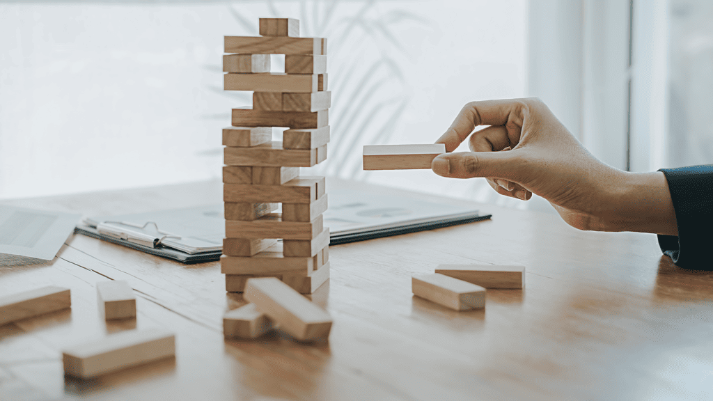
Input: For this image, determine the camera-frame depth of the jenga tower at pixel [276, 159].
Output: 69.6 centimeters
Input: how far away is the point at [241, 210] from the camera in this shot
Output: 70.4 centimeters
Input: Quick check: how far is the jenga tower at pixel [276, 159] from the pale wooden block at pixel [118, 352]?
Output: 19.8 centimeters
